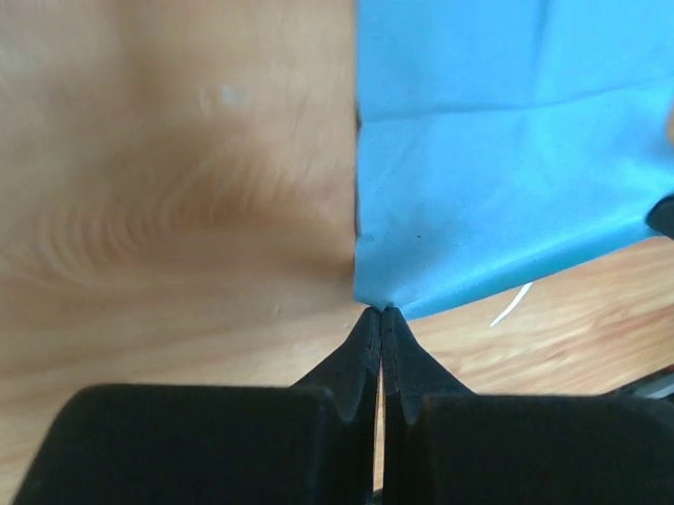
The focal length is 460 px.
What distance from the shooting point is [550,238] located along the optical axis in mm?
169

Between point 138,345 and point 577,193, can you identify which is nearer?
point 138,345

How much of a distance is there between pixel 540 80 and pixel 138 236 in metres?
0.126

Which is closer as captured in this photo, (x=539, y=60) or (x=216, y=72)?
(x=216, y=72)

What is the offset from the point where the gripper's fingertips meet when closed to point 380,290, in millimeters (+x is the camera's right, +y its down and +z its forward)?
(0, -7, 6)

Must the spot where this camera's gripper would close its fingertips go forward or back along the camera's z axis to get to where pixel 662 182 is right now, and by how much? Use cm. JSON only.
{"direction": "forward", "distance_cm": 2.2}

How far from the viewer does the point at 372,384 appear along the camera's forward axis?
0.276ft

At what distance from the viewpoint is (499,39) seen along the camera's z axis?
4.95 inches

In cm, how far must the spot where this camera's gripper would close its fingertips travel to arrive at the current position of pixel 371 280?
1.2

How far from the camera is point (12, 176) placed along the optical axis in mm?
103

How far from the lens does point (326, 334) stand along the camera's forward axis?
0.527 ft

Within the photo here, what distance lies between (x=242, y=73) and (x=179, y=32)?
1.5 cm

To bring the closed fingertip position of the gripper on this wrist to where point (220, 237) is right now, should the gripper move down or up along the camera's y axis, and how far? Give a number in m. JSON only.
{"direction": "up", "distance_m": 0.024}

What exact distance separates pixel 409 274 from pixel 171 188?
79 millimetres

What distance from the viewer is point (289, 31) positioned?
10.7 centimetres

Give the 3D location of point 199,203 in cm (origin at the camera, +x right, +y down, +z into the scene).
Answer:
(-3.5, -1.3, 12.1)

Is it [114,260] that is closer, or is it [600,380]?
[114,260]

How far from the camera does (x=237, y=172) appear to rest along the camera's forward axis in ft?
0.394

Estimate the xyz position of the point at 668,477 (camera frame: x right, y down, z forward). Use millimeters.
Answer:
(22, 15, 28)

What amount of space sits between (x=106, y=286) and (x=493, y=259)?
124mm

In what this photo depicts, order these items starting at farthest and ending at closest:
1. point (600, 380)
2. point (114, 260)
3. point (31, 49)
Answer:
point (600, 380)
point (114, 260)
point (31, 49)

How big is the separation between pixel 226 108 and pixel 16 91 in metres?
0.040

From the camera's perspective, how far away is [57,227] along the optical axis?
112mm

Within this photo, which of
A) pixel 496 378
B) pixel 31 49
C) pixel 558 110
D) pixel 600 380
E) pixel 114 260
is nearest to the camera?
pixel 31 49

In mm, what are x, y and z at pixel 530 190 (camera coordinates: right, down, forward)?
(70, -22, 158)

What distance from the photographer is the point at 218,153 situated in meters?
0.116

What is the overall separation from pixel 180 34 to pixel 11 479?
13.7 cm
